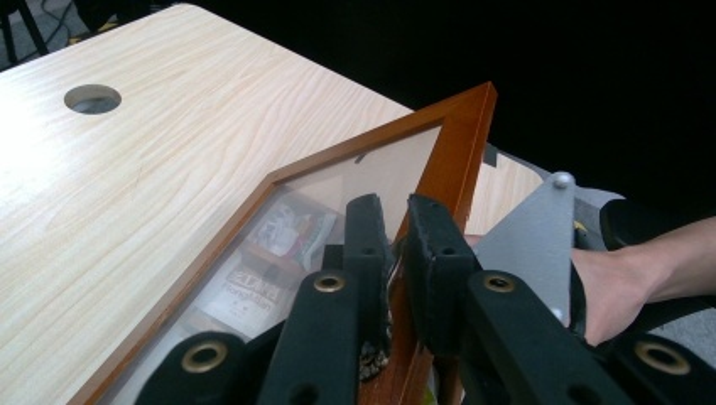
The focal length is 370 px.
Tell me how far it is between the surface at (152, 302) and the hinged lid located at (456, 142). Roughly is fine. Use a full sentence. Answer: The segment joining the surface at (152, 302) and the hinged lid located at (456, 142) has a length of 250 mm.
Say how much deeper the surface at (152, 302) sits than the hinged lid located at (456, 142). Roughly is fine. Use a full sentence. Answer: Along the viewing axis, the surface at (152, 302) lies beyond the hinged lid located at (456, 142) by 103 mm.
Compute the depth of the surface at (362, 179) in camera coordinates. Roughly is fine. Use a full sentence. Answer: Looking through the camera, the surface at (362, 179) is about 219 mm away.
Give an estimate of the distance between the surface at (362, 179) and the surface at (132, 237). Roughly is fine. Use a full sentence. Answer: The actual distance between the surface at (362, 179) and the surface at (132, 237) is close to 213 mm.
